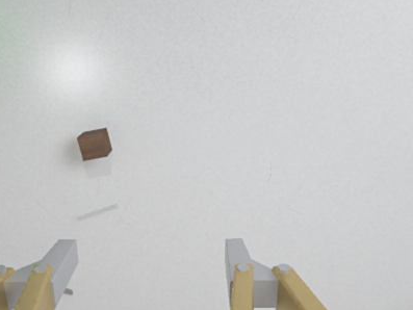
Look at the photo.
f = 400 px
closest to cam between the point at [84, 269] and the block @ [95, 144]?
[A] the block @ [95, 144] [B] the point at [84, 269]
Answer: A
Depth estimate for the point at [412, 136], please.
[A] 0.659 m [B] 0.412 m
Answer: B
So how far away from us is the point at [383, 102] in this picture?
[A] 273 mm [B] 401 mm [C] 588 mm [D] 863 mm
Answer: B
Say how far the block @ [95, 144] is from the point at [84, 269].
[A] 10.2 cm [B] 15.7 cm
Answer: B
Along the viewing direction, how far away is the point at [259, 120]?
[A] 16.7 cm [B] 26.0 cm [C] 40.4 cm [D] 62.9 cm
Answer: C
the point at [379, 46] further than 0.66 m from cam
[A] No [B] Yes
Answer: A
